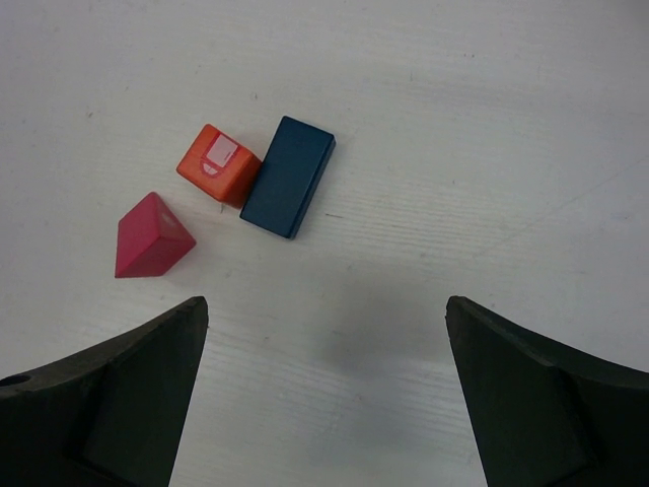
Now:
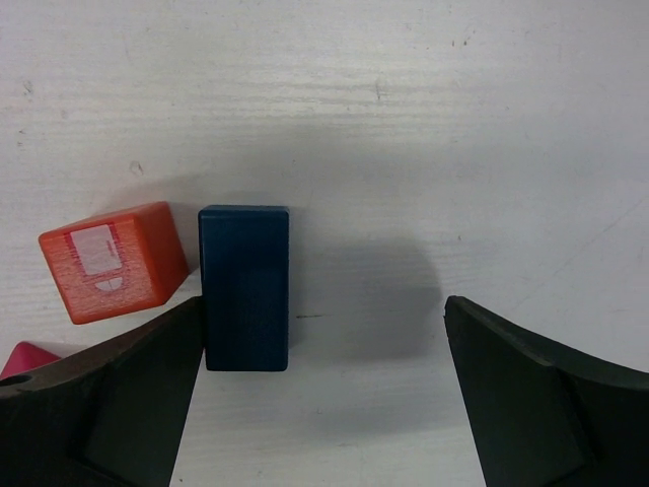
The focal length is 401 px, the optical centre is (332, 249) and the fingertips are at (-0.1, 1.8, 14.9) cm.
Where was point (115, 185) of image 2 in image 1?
[238, 104]
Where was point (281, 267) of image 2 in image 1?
[316, 164]
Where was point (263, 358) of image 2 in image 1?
[279, 223]
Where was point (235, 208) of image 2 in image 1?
[304, 126]
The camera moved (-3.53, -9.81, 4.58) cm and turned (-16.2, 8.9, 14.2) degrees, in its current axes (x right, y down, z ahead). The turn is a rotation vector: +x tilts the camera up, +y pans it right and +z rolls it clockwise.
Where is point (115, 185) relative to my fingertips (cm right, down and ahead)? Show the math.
Match in image 1: (238, 104)
Lens distortion: small
Corrected for the turn = (238, 104) rotated by (16.2, -8.9, -14.2) degrees = (91, -12)
Parallax in y = -12 - 185 = -197 px
Pixels from centre = -12 - 249 = -261 px
Depth = (focal length × move down - pixels from centre × move ahead) / parallax = (401 × (-9.81) - (-261) × 4.58) / (-197) = (-3933.81 - (-1195.38)) / (-197) = -2738.43 / (-197) = 13.9 cm
Right of the camera = (x - centre x) × depth / focal length = (115 - 332) × 13.9 / 401 = -7.5 cm
Down from the camera = (y - centre y) × depth / focal length = (185 - 249) × 13.9 / 401 = -2.2 cm
From the fingertips = (right, down, depth) - fingertips = (-7.5, -2.2, 13.9) - (-0.1, 1.8, 14.9) = (-7.4, -4.0, -1.0) cm
Would the fingertips close on that exact spot? no
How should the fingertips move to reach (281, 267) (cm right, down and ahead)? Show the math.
Match in image 1: (316, 164)
Lens distortion: small
Corrected for the turn = (316, 164) rotated by (16.2, -8.9, -14.2) degrees = (209, 48)
Parallax in y = 48 - 267 = -219 px
Pixels from centre = 48 - 249 = -201 px
Depth = (focal length × move down - pixels from centre × move ahead) / parallax = (401 × (-9.81) - (-201) × 4.58) / (-219) = (-3933.81 - (-920.58)) / (-219) = -3013.23 / (-219) = 13.8 cm
Right of the camera = (x - centre x) × depth / focal length = (281 - 332) × 13.8 / 401 = -1.8 cm
Down from the camera = (y - centre y) × depth / focal length = (267 - 249) × 13.8 / 401 = 0.6 cm
From the fingertips = (right, down, depth) - fingertips = (-1.8, 0.6, 13.8) - (-0.1, 1.8, 14.9) = (-1.7, -1.2, -1.1) cm
Would the fingertips close on that exact spot? maybe
